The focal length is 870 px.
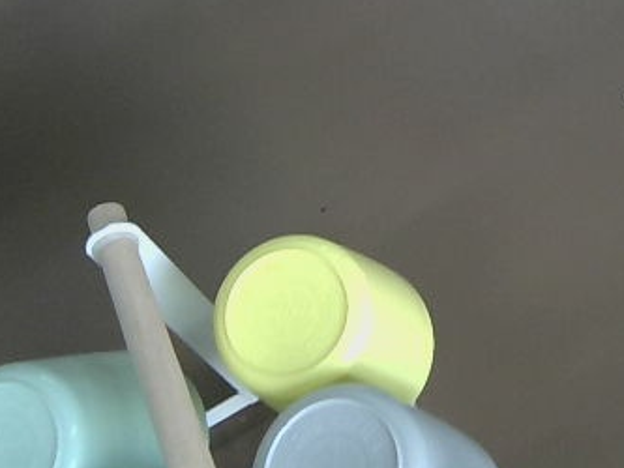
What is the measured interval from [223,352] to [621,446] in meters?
0.204

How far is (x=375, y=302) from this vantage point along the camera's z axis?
0.300 meters

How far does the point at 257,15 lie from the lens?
61.3 centimetres

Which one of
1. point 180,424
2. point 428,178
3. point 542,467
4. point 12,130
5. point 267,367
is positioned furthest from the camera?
point 12,130

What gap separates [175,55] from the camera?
2.025ft

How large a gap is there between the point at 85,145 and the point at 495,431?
0.336 m

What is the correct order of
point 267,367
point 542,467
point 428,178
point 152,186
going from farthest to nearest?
point 152,186 > point 428,178 > point 542,467 > point 267,367

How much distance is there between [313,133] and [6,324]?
0.699 ft

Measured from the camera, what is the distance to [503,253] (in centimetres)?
46.3

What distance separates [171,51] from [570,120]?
28.9 centimetres

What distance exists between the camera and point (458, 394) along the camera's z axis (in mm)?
434

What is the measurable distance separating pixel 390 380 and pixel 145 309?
87 mm

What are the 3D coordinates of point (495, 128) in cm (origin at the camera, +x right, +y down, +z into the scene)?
(10.9, -6.2, 50.3)

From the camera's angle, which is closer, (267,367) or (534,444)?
(267,367)

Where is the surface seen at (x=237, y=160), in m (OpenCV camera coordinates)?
(-0.047, -0.047, 0.551)

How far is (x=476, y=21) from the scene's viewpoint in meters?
0.548

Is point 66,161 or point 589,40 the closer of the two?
point 589,40

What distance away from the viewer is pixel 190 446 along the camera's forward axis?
10.68 inches

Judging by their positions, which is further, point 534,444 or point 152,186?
point 152,186

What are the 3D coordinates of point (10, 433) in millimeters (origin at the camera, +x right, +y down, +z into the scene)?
(-100, 66, 310)

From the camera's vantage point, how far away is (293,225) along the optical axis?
1.685ft

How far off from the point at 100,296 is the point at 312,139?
0.510ft

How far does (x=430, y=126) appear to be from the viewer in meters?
0.519
